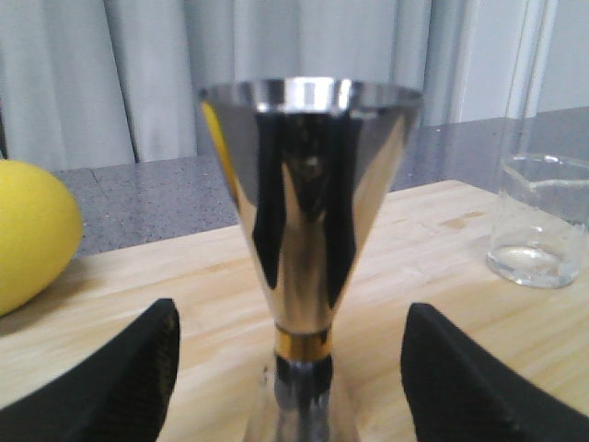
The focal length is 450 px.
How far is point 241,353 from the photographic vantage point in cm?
18.7

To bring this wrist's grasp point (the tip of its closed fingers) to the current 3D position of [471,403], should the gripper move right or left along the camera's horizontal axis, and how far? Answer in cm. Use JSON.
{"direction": "right", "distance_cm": 3.1}

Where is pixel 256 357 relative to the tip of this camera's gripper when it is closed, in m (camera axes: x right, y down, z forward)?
(-0.015, 0.030, 0.069)

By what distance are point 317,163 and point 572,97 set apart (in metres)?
0.987

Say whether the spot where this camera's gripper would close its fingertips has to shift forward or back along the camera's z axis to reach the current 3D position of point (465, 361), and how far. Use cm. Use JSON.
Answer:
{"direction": "back", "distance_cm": 3.0}

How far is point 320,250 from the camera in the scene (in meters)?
0.088

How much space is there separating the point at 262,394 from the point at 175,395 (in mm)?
42

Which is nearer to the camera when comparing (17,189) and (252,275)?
(17,189)

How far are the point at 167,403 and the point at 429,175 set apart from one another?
0.420 meters

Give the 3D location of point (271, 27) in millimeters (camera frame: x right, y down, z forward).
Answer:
(-28, -205, 534)

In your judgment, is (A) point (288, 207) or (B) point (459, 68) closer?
(A) point (288, 207)

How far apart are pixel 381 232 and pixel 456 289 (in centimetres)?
7.4

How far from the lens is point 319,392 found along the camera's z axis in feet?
0.387

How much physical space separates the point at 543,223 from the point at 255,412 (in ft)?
0.564

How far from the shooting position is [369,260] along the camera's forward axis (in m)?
0.265

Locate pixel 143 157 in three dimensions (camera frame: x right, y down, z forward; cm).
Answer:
(-17.2, -5.0, 51.6)

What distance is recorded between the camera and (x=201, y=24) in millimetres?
513

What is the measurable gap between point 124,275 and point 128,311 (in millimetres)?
35

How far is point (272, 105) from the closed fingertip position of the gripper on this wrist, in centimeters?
5.9

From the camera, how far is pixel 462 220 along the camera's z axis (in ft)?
1.058

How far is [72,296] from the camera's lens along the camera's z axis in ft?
0.733

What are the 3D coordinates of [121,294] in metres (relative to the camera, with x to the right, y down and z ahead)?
(-0.086, 0.046, 0.226)

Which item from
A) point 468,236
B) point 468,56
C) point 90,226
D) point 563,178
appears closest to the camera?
point 563,178

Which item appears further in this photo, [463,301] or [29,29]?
[29,29]

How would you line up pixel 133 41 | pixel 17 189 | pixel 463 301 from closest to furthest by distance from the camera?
pixel 17 189 → pixel 463 301 → pixel 133 41

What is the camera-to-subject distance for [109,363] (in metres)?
0.080

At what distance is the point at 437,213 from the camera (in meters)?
0.334
